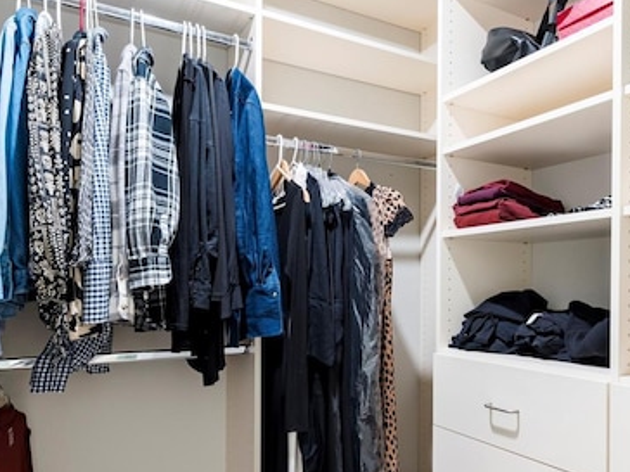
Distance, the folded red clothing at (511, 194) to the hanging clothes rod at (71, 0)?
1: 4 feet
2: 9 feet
1
